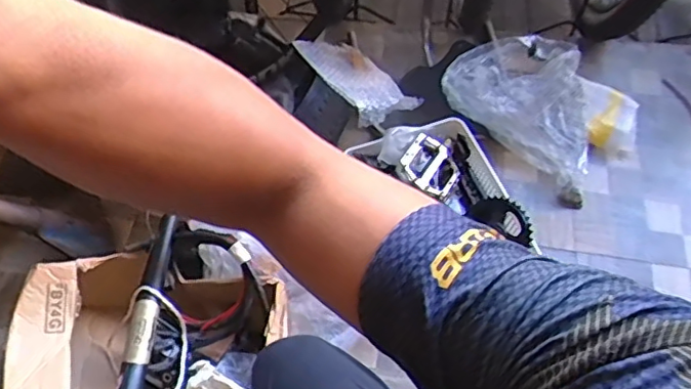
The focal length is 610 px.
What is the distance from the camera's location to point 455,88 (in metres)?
1.143

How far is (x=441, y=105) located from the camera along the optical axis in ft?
3.656

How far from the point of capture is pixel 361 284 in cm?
29.6

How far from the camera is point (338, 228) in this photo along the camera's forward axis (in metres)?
0.299

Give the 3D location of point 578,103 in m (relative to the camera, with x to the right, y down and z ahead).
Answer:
(0.447, -0.174, 1.161)

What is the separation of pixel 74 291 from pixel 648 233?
956mm

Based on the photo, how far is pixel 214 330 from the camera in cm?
90.2

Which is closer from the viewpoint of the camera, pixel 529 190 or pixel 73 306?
pixel 73 306

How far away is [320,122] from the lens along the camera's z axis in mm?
1053

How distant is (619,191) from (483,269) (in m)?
0.936

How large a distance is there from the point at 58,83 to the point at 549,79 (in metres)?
1.052

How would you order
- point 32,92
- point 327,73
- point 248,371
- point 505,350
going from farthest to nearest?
point 327,73 > point 248,371 > point 505,350 > point 32,92

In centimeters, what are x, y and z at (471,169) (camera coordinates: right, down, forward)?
(22.7, -4.5, 109.7)

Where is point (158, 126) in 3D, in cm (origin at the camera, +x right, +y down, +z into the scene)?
(-7.8, -2.8, 25.2)

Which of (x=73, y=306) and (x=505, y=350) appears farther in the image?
(x=73, y=306)

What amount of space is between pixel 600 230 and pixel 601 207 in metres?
0.050

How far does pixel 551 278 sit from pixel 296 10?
1148 mm

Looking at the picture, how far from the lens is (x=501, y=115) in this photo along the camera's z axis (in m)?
1.105

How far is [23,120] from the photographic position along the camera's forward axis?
8.39 inches

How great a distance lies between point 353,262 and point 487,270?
0.210 ft

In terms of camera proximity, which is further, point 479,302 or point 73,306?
point 73,306

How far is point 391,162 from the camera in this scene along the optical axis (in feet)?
3.505

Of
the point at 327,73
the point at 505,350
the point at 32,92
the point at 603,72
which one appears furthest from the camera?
the point at 603,72
